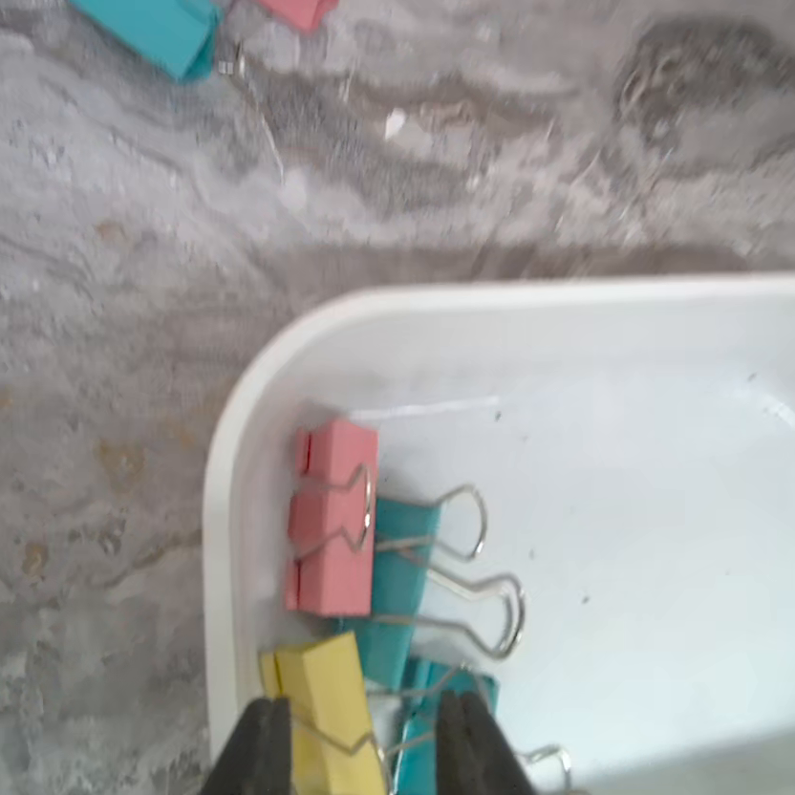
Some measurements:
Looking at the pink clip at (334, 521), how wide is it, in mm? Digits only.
24

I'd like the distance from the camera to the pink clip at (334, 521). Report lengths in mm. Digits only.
173

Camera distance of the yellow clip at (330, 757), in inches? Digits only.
6.3

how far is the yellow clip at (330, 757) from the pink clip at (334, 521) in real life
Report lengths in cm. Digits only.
5.3

